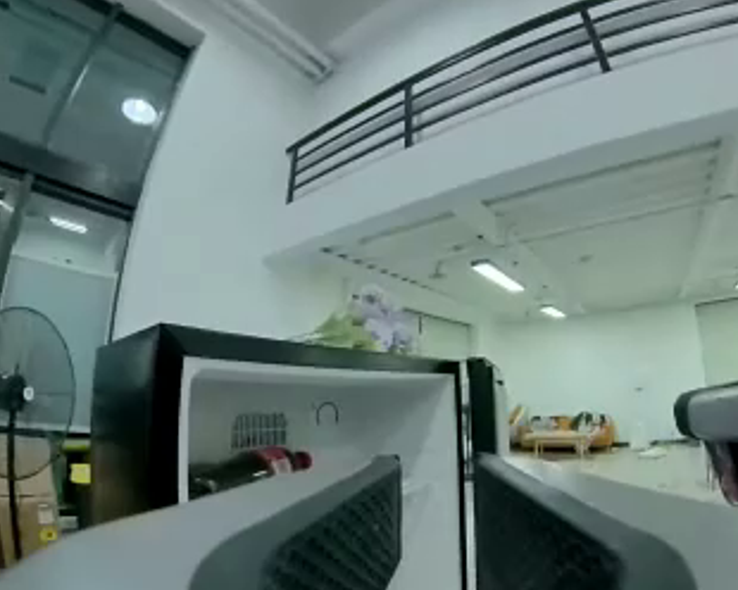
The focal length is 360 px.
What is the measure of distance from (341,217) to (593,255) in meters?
2.70

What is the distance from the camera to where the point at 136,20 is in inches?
112.27

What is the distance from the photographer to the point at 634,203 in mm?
2392

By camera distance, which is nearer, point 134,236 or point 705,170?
point 705,170

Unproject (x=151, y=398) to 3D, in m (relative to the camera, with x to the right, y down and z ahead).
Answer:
(-0.157, 0.074, 0.242)

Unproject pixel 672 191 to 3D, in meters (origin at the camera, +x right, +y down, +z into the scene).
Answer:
(2.333, -0.799, 2.113)

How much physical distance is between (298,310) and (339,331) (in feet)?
10.91

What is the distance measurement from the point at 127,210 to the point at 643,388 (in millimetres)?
6851

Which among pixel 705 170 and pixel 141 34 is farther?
pixel 141 34

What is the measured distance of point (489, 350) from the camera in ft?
21.02

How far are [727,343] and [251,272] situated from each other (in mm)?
6372

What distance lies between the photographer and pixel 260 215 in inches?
139.25

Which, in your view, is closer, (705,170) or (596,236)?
(705,170)

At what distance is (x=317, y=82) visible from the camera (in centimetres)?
414.0

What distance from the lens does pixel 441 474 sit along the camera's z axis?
0.50m

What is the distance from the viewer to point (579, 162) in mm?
1725

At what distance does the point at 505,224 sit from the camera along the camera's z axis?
3056mm

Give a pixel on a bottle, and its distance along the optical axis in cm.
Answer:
(251, 469), 40.2 cm
